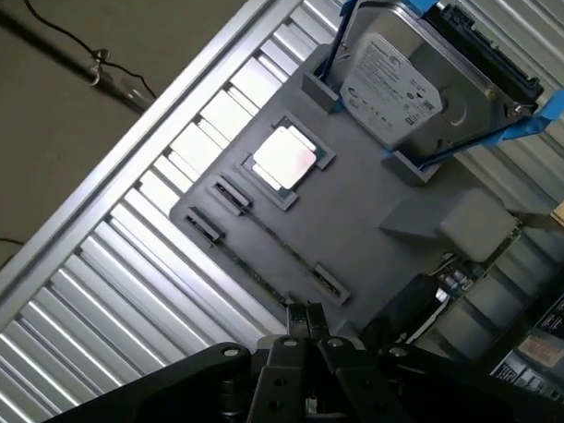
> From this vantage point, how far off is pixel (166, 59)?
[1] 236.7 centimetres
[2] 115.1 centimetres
2
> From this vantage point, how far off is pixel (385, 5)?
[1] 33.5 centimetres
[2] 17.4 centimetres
2
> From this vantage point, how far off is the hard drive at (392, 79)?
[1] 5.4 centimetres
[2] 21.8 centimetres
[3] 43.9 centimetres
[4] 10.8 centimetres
2
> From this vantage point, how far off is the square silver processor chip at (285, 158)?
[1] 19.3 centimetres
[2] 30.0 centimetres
2
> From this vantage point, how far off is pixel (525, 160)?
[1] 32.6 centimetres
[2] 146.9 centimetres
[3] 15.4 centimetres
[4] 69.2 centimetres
1
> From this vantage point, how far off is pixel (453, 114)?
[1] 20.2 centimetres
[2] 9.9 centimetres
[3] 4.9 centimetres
1
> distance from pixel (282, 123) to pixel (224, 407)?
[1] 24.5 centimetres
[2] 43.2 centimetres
1
